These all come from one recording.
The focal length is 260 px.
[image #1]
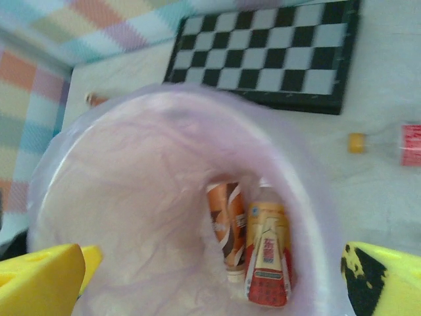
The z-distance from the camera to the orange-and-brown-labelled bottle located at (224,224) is 16.4 inches.
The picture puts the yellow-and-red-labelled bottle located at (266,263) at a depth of 14.1 inches.
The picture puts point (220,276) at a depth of 16.9 inches.
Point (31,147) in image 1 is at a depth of 29.8 inches.
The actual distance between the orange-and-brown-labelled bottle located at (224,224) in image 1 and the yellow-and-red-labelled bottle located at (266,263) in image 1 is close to 3.5 inches.
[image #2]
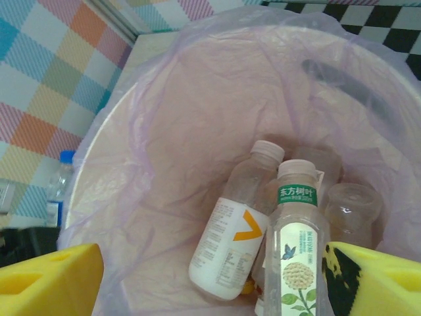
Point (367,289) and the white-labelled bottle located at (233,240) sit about 8.6 inches from each other.
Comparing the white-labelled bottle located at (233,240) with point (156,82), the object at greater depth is the white-labelled bottle located at (233,240).
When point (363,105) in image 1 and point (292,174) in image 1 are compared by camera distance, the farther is point (363,105) in image 1.
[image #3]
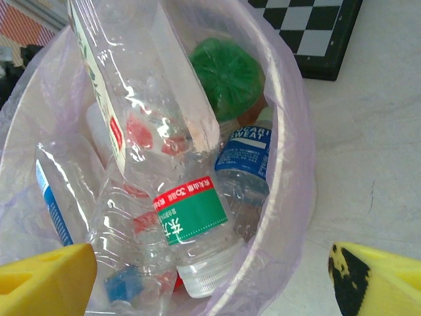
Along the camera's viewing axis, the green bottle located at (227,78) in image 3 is 7.3 inches out.
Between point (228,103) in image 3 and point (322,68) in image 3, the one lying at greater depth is point (322,68) in image 3.
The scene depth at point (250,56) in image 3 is 7.1 inches.
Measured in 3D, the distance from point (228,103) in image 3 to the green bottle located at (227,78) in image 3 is 0.7 inches.
